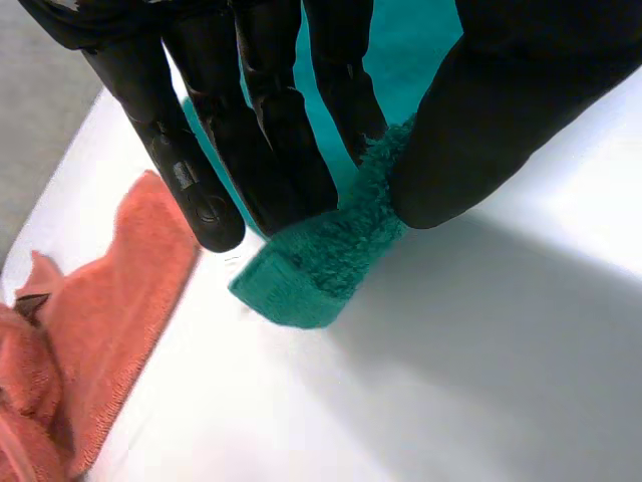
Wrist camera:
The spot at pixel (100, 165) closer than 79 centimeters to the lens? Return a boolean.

True

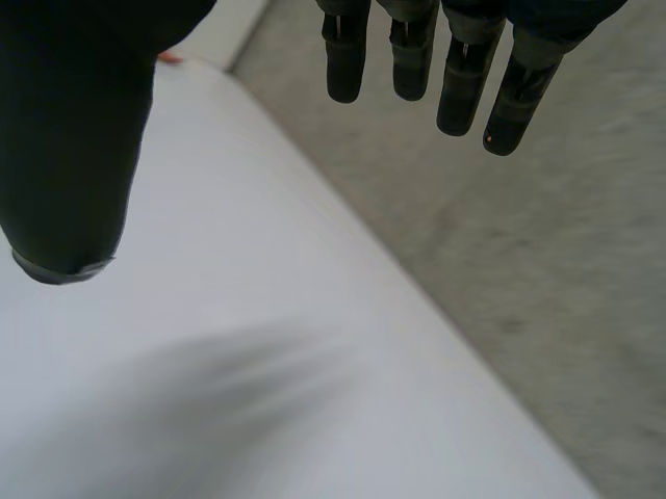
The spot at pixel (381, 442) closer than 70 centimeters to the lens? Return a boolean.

True

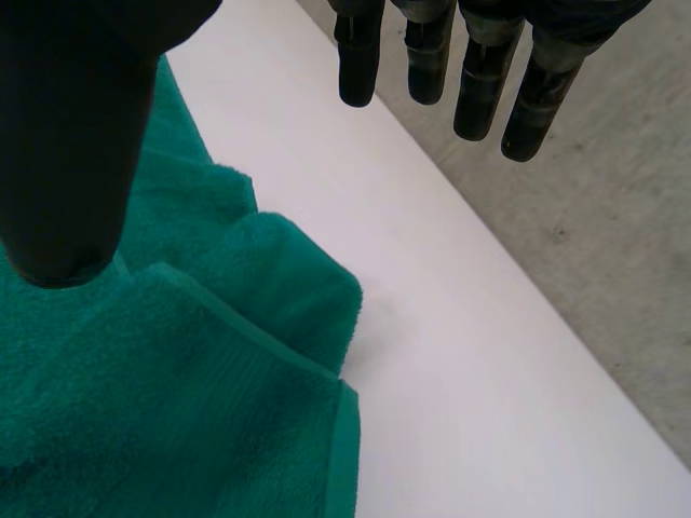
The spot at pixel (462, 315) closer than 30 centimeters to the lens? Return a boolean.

False

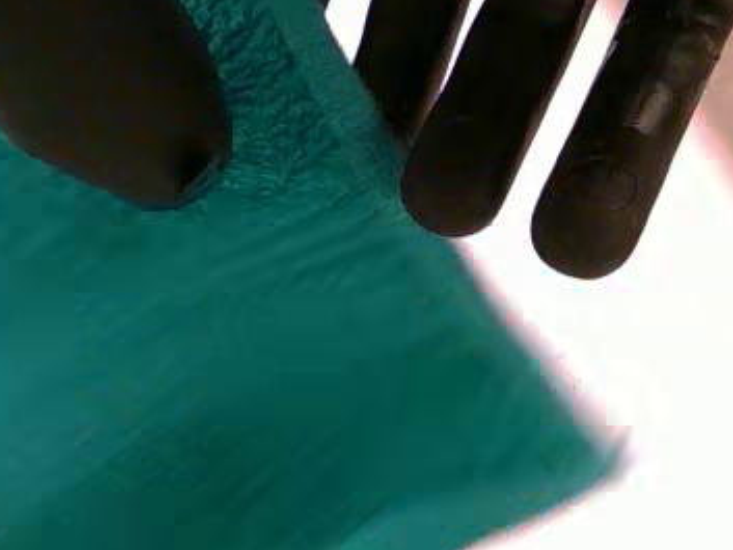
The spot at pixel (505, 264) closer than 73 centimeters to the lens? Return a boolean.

True

